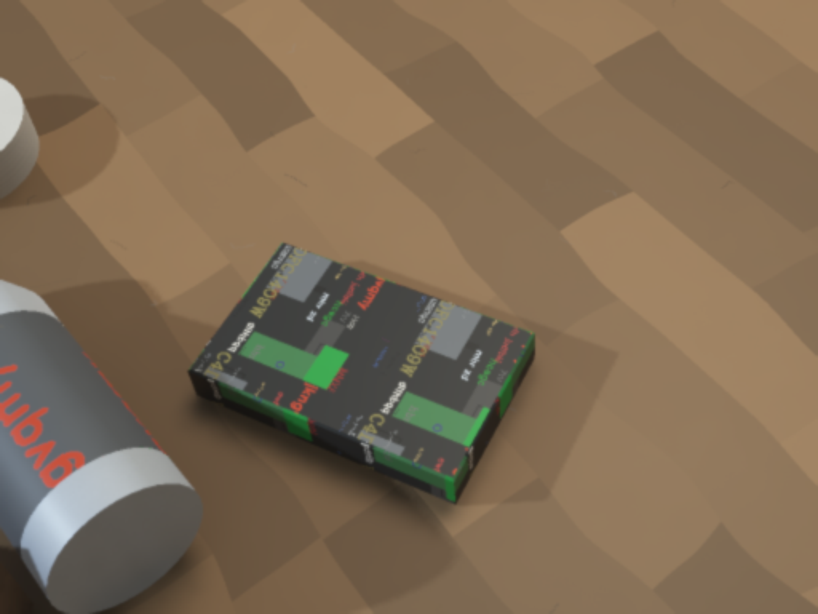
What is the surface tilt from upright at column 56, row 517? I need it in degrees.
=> 64
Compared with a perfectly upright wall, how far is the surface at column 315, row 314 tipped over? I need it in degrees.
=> 90
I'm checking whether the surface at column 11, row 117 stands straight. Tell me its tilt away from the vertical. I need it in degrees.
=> 89
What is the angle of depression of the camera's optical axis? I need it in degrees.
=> 52
